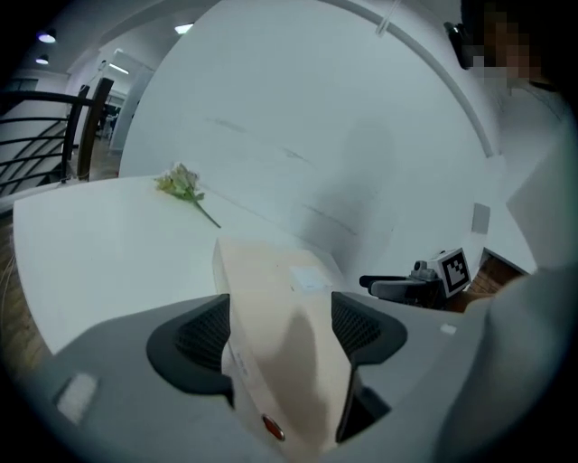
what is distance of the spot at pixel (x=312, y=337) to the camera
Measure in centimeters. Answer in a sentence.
The spot at pixel (x=312, y=337) sits 12.7 cm from the camera.
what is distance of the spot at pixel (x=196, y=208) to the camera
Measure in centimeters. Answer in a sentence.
The spot at pixel (x=196, y=208) sits 35.7 cm from the camera.
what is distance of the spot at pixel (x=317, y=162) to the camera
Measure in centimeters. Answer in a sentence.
The spot at pixel (x=317, y=162) sits 50.0 cm from the camera.
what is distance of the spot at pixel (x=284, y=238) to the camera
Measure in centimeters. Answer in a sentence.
The spot at pixel (x=284, y=238) sits 51.7 cm from the camera.
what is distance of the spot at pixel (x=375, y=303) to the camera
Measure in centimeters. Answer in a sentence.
The spot at pixel (x=375, y=303) sits 5.7 cm from the camera.
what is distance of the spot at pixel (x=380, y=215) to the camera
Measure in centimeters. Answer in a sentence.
The spot at pixel (x=380, y=215) sits 55.6 cm from the camera.
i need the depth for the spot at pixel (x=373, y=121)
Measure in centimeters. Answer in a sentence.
Seen from the camera, the spot at pixel (x=373, y=121) lies at a depth of 43.0 cm.
